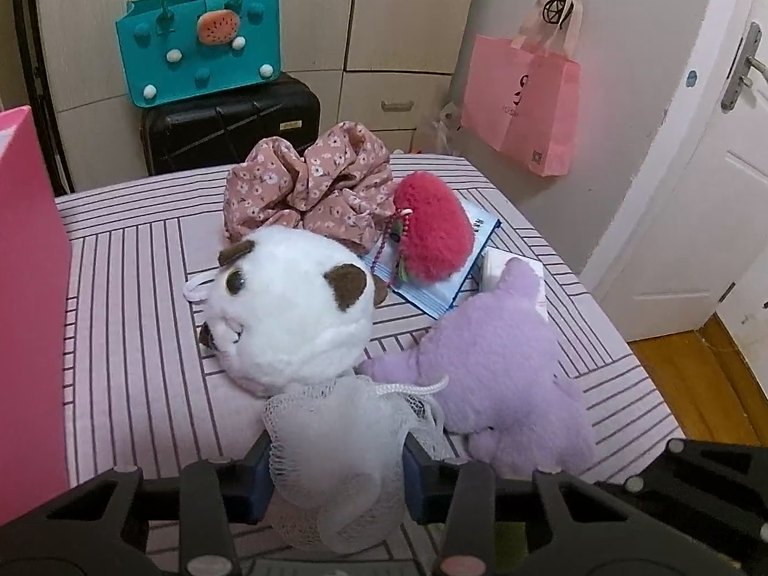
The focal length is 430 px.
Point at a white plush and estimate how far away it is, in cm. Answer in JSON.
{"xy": [288, 313], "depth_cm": 15.5}
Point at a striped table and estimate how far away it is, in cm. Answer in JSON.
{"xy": [132, 308], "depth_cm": 22.5}
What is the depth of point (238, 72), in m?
0.675
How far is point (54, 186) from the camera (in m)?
0.655
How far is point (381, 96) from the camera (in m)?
1.005
